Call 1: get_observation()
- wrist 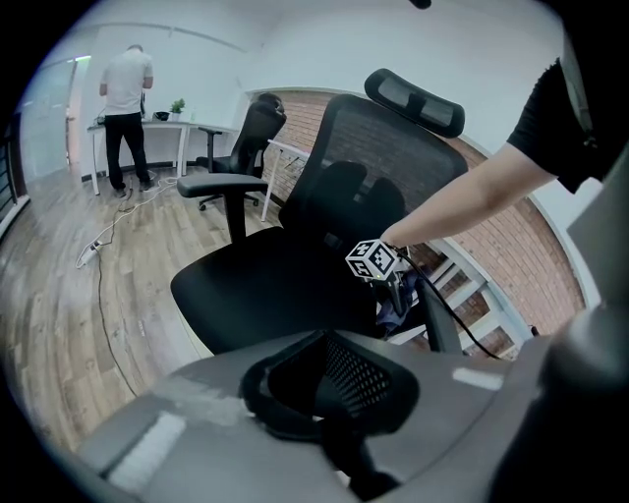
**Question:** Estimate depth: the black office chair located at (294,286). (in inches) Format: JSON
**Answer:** {"result_in": 15.3}

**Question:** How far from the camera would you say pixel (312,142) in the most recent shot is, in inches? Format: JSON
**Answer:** {"result_in": 51.4}

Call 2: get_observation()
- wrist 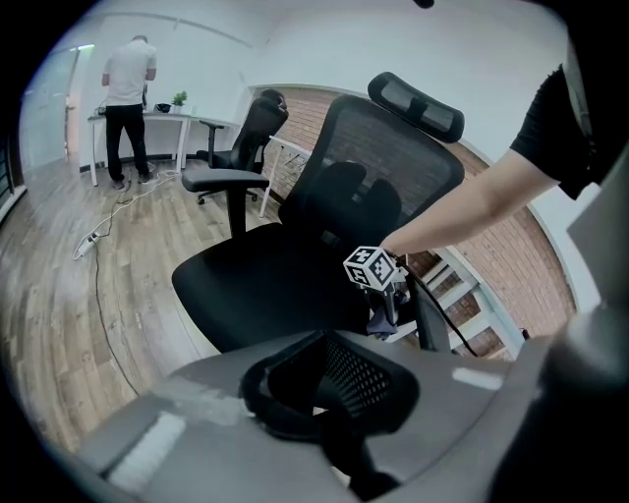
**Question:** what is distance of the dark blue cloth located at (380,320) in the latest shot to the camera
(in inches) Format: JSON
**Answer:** {"result_in": 13.3}

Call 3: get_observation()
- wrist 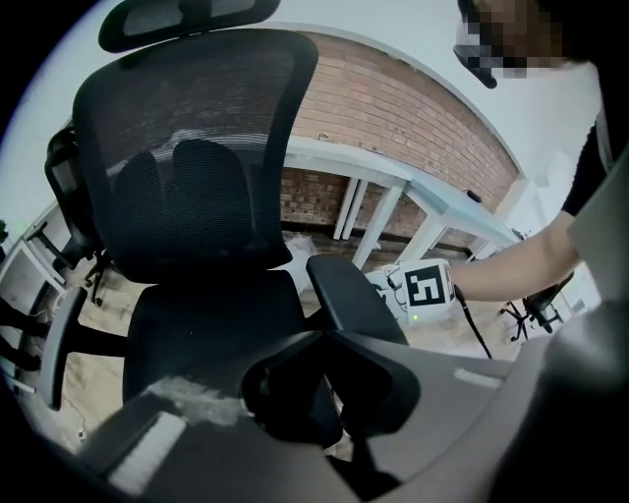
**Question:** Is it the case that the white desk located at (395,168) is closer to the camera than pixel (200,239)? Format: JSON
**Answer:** {"result": false}

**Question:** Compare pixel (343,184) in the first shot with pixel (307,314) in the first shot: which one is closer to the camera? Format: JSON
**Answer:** {"result": "pixel (307,314) in the first shot"}

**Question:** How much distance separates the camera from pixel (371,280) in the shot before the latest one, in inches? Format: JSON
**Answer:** {"result_in": 11.4}

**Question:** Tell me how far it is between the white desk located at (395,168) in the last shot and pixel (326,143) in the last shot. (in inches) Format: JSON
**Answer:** {"result_in": 13.8}

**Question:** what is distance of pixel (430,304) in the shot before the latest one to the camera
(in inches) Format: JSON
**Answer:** {"result_in": 10.5}

